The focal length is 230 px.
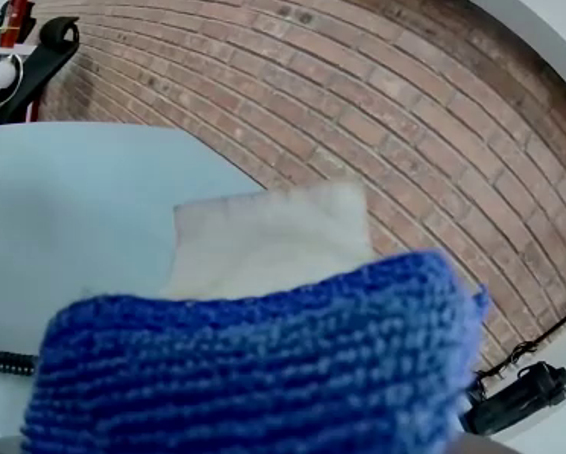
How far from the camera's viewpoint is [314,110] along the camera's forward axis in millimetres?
553

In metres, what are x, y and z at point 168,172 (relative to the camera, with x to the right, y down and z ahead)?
(-0.225, -0.113, 0.433)

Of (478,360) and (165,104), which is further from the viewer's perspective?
(165,104)

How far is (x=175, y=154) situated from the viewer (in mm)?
523

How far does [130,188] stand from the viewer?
33.1 centimetres

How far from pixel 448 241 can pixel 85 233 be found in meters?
0.66

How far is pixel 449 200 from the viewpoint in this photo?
46.0 centimetres

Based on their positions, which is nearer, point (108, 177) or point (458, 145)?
point (108, 177)

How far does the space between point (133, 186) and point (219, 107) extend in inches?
16.87

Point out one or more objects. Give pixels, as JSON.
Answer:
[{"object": "cloth", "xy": [250, 451]}]

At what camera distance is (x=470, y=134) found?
0.42 meters

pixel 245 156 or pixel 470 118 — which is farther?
pixel 245 156

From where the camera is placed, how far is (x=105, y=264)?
0.674 ft

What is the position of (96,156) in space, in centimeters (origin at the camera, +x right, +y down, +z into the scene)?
(-32.8, -14.1, 34.8)

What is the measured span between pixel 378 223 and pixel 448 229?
16.6 centimetres

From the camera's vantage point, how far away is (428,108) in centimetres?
45.0

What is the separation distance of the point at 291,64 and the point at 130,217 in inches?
20.99

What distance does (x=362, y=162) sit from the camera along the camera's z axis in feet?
1.73
